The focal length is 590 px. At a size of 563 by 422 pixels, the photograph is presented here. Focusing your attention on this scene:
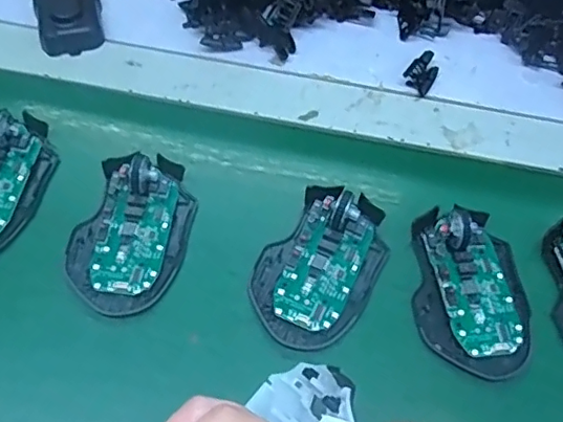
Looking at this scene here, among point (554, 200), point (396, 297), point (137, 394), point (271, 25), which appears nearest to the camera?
point (137, 394)

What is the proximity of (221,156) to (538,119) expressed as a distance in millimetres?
259

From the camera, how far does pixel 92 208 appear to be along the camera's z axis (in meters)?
0.414

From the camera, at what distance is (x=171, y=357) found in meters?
0.367

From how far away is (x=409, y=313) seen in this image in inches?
15.23

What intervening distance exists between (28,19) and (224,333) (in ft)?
1.053

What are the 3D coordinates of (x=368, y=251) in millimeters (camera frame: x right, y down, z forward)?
(60, 28, 406)

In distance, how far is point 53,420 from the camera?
344 mm

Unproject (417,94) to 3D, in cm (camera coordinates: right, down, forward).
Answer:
(11.2, -9.6, 48.7)

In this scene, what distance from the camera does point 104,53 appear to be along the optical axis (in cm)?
49.1

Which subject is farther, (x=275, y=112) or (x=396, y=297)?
(x=275, y=112)

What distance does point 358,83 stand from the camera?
19.43 inches

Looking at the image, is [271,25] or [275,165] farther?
[271,25]

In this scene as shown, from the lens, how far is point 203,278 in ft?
1.293

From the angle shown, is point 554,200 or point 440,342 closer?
point 440,342

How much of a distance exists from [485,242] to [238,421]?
0.221 meters

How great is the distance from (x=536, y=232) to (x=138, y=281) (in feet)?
0.911

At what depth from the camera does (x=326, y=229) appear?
1.333 feet

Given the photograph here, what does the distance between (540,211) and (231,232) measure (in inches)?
8.94

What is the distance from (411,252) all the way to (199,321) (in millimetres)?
151

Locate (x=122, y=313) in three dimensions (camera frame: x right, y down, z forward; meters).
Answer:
(-0.102, 0.066, 0.378)

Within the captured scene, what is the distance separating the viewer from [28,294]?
381 millimetres

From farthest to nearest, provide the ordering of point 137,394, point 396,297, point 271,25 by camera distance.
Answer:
point 271,25
point 396,297
point 137,394
